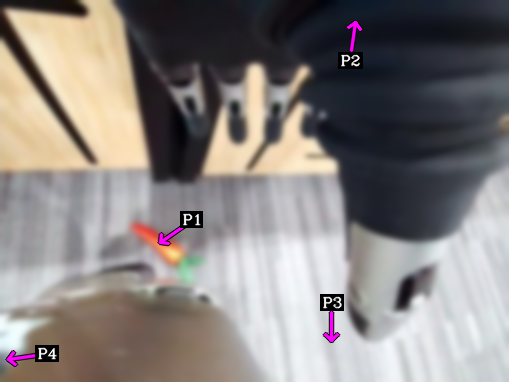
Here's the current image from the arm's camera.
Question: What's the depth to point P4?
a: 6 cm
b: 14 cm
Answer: b

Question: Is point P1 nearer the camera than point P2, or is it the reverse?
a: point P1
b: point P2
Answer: b

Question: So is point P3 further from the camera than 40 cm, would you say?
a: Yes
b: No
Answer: a

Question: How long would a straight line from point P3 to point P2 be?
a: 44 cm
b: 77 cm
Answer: b

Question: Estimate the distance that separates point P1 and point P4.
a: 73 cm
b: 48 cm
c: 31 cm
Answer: b

